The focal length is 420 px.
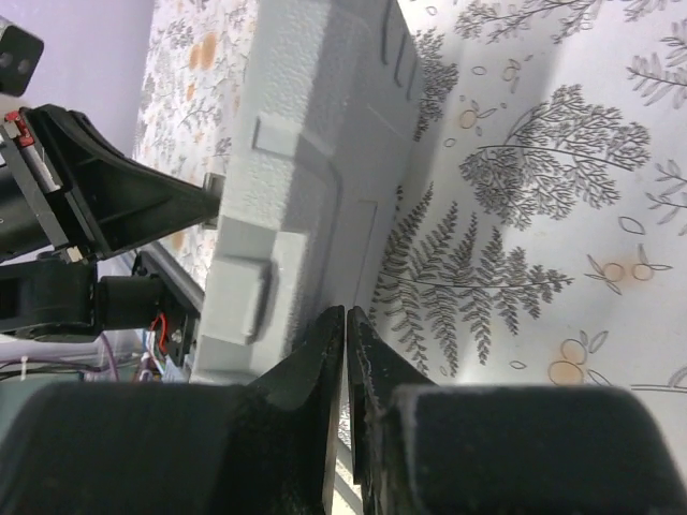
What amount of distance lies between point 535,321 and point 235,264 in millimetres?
121

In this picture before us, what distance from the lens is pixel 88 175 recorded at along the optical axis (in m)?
0.269

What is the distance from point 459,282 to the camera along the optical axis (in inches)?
7.86

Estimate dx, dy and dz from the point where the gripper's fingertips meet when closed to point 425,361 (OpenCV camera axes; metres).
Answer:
(0.040, 0.031, 0.063)

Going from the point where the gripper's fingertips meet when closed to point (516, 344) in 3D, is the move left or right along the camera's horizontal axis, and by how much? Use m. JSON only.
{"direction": "right", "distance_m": 0.072}

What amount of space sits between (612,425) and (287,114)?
0.363 ft

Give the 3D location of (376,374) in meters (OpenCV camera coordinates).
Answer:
(0.006, 0.023, 0.084)

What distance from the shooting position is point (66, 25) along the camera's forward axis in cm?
58.5

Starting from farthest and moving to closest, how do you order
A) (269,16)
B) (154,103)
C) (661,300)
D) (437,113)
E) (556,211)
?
1. (154,103)
2. (437,113)
3. (556,211)
4. (661,300)
5. (269,16)

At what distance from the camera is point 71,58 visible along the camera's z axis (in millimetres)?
601

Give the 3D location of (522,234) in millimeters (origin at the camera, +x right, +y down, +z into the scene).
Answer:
(74, -12, 178)

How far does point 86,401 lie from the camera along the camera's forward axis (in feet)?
0.109

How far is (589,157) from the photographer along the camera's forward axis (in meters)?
0.158

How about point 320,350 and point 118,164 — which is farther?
point 118,164

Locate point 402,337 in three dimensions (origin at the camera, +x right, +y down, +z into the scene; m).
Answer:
(0.029, 0.040, 0.225)

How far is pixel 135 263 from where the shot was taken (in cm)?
55.2

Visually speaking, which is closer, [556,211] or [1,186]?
[556,211]

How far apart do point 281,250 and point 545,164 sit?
0.115 m

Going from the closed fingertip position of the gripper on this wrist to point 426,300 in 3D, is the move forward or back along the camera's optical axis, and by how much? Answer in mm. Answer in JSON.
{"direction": "forward", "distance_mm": 64}

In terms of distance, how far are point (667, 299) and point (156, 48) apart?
2.163 feet

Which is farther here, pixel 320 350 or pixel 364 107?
pixel 364 107

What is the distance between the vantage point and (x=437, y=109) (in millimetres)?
213

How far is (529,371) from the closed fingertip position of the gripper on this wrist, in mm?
84

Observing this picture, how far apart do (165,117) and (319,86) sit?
0.494 m

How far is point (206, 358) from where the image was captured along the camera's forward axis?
13.7 centimetres

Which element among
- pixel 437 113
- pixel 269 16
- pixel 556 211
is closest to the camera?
pixel 269 16

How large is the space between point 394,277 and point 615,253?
108 millimetres
